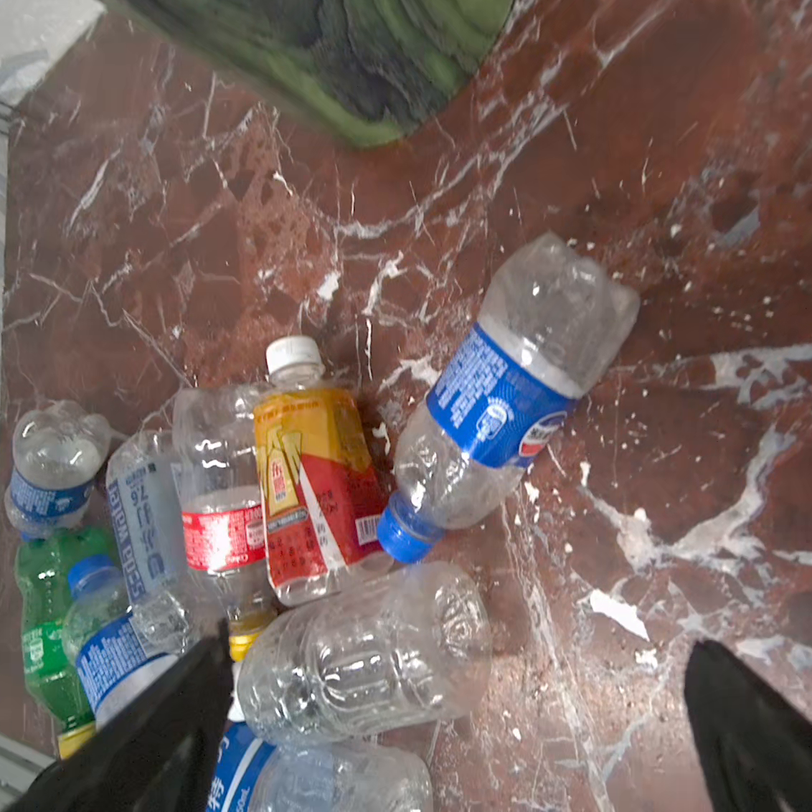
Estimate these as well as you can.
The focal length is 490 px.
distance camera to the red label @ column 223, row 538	10.9 in
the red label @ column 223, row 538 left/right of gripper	left
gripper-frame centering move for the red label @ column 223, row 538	left 5.0 in, down 4.3 in
